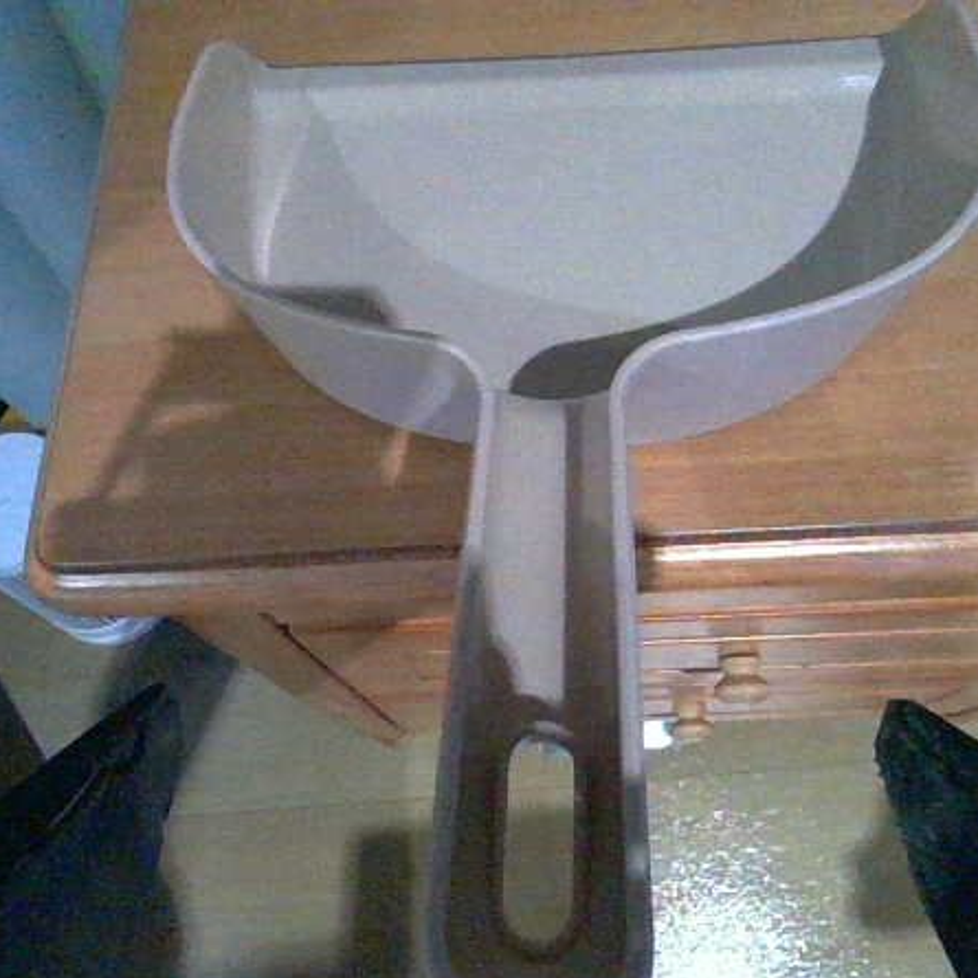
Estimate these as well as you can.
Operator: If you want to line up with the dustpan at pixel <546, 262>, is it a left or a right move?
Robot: right
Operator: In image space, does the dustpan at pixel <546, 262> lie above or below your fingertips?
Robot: above
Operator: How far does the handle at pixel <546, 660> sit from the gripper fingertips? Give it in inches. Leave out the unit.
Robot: 2.2
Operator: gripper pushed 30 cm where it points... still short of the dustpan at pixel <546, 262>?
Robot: no
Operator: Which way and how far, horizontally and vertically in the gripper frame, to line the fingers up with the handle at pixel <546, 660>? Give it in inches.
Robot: 0.3 right and 1.1 down
